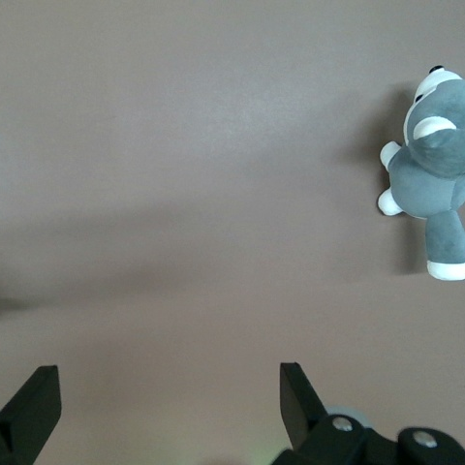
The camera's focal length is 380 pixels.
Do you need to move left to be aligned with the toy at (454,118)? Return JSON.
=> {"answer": false}
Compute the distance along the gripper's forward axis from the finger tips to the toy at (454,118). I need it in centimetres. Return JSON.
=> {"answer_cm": 27.1}
